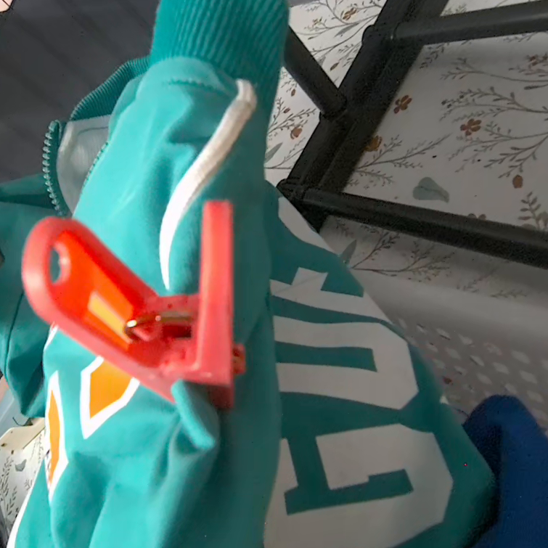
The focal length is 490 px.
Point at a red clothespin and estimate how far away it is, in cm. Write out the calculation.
Pixel: (165, 339)
Edges: (45, 320), (232, 304)
Size in pixels = √((232 − 45)² + (320 − 304)²) = 188 px
Actual size ≈ 2.8 cm
Depth = focal length × actual size ÷ size in pixels = 490 × 2.8 ÷ 188 = 7.3 cm
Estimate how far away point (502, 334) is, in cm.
19.0
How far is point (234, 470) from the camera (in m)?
0.072
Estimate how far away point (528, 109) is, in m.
0.338
